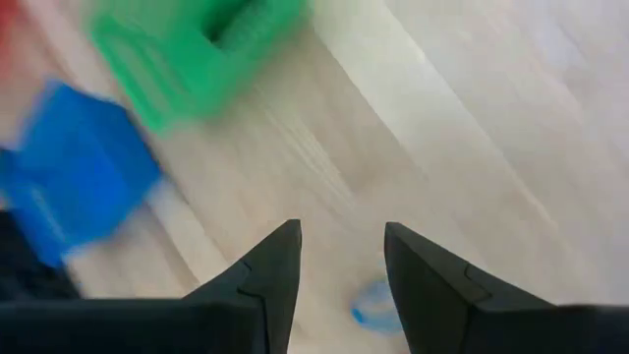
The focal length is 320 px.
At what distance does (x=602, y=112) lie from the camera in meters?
0.173

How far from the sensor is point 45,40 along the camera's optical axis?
344 mm

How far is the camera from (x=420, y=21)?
7.90 inches

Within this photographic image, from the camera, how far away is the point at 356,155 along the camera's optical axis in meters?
0.231

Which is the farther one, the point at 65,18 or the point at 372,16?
the point at 65,18

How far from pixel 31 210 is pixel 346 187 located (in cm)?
32.5

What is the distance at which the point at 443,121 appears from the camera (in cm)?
20.5

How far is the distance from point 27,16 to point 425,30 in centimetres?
42.5

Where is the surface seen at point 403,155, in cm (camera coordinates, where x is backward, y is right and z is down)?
(-21.8, 6.1, -1.6)

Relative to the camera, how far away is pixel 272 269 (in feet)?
0.226

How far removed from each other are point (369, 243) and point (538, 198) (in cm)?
11.2

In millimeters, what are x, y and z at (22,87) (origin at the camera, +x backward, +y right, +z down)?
(-374, -348, -110)

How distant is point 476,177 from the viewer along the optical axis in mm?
203

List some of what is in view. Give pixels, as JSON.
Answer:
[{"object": "blue band", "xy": [373, 307]}]

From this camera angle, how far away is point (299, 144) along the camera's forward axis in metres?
0.247

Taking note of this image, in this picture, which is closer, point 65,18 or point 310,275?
point 310,275

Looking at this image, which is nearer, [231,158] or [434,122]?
[434,122]

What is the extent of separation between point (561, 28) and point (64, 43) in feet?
1.435
